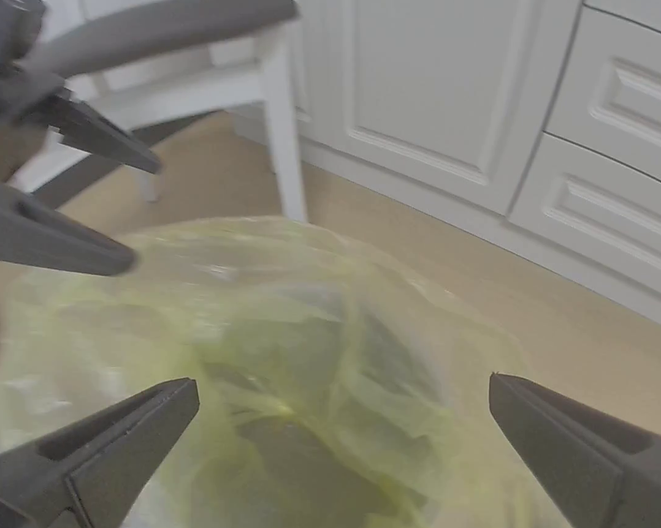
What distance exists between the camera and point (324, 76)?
0.555 m

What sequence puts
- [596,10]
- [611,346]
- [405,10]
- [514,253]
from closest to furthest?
[596,10]
[405,10]
[611,346]
[514,253]

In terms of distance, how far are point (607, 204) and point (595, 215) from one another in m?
0.028

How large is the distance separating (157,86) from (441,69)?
1.299 ft

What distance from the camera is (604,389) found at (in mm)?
394

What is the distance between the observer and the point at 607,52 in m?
0.251

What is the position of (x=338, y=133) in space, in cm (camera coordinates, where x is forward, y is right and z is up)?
(63.7, 1.8, 27.6)

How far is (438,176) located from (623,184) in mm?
311

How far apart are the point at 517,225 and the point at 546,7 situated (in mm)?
363

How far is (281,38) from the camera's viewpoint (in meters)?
0.240

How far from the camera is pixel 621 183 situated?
13.50 inches

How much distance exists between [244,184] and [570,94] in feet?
2.255

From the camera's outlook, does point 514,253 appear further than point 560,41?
Yes

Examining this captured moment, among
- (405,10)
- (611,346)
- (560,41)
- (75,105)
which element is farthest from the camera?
(611,346)

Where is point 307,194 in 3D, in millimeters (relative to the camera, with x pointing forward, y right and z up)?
(717, -53, 159)

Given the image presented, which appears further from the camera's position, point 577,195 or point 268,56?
point 577,195

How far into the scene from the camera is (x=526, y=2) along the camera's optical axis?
0.274 meters

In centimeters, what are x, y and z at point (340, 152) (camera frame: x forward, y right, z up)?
(68.4, 2.3, 25.0)

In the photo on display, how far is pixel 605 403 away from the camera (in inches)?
14.96

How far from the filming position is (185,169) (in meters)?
0.810

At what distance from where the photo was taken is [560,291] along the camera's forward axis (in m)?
0.510

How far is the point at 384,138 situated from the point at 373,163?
7.4cm
